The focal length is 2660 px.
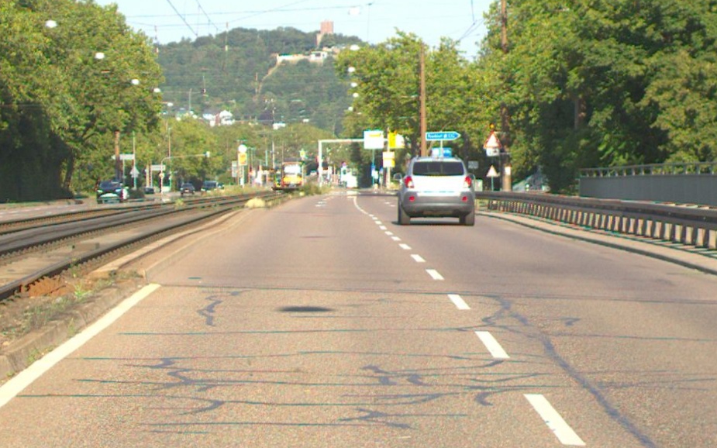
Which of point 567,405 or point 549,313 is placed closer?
point 567,405

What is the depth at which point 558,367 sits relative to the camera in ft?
62.8

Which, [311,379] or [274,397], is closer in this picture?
[274,397]

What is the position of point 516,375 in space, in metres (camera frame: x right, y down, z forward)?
(1.11, 1.06, 18.69)

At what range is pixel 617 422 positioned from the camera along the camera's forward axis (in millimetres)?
15572

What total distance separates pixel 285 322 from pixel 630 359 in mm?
4949

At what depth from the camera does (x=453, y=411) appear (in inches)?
637

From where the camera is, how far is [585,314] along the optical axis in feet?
82.0

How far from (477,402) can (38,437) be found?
326 centimetres

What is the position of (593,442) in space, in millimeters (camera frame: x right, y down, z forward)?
(1283, 1182, 14509)

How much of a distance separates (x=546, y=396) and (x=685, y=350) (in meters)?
3.96

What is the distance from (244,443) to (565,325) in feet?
31.8

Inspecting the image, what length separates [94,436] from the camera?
48.0 feet

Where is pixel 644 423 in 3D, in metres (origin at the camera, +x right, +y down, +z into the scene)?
(1.67, 1.16, 15.53)

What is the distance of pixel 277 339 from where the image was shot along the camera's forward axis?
22.1 meters

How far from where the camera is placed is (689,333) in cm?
2263

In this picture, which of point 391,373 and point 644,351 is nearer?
point 391,373

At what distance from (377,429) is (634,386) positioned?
333 centimetres

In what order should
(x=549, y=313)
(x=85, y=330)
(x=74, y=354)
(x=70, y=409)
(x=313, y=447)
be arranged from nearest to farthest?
1. (x=313, y=447)
2. (x=70, y=409)
3. (x=74, y=354)
4. (x=85, y=330)
5. (x=549, y=313)

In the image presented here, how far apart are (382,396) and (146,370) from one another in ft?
7.62

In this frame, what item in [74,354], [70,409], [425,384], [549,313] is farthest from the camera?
[549,313]

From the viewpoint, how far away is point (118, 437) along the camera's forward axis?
14.7m

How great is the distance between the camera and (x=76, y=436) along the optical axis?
575 inches
